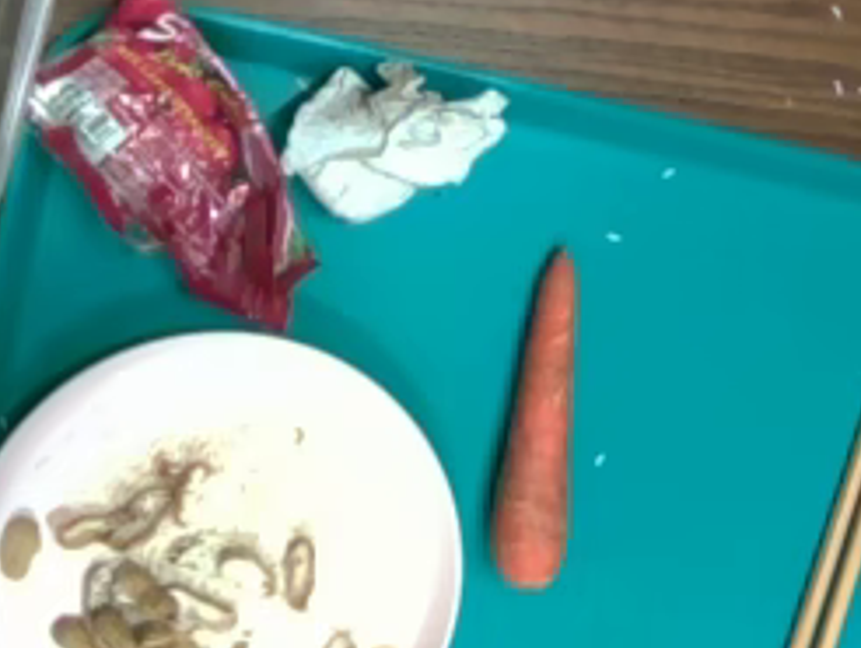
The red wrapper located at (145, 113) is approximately 6.7 cm in width.
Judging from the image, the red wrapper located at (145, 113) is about 11.8 cm long.
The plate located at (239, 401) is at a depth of 42.8 cm.
